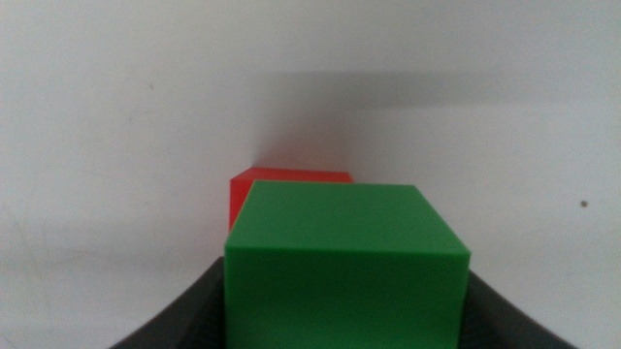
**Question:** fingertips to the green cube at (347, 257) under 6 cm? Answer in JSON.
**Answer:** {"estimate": true}

